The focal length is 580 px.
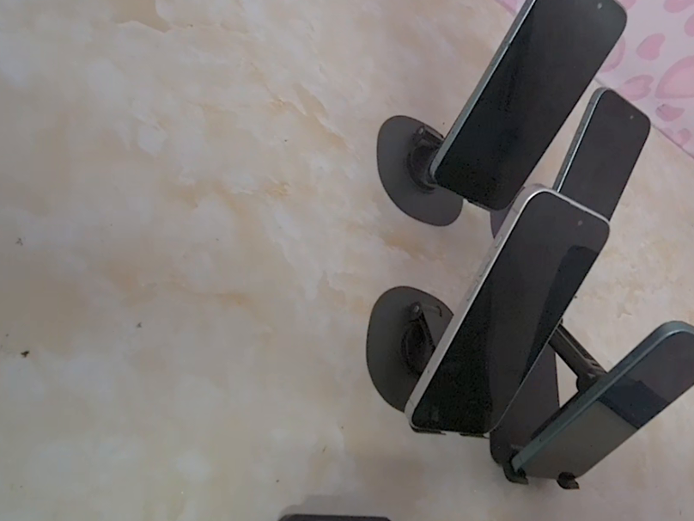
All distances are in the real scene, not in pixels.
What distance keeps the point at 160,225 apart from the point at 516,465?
25.7cm

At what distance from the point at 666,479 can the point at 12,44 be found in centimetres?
56.3

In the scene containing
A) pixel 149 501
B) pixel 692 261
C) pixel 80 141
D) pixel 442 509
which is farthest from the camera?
pixel 692 261

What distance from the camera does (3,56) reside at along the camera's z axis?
0.32 metres

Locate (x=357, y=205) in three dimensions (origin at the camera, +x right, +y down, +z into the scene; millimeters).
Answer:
(10, -35, 401)

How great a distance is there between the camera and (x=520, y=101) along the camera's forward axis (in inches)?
14.09

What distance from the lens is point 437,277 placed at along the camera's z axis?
41.7 centimetres

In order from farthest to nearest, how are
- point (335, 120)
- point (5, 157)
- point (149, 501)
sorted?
point (335, 120) → point (5, 157) → point (149, 501)

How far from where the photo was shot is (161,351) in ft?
1.00

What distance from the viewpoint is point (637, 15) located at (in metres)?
0.61

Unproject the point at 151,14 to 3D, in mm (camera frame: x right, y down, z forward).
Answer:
(-109, -133, 368)

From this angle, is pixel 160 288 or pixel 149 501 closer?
pixel 149 501

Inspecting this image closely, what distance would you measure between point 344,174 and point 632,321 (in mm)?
333

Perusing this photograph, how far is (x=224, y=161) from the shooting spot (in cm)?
36.0

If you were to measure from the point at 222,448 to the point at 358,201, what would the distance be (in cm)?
17.5

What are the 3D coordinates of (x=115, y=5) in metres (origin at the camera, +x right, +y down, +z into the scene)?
(-0.125, -0.133, 0.358)

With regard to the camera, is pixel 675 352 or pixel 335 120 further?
pixel 335 120

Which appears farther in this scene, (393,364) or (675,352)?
(393,364)

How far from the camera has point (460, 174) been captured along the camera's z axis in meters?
0.38

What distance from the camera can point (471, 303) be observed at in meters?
0.30

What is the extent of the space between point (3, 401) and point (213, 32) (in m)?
0.23

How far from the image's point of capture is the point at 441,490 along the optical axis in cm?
36.0

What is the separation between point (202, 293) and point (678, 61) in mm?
626
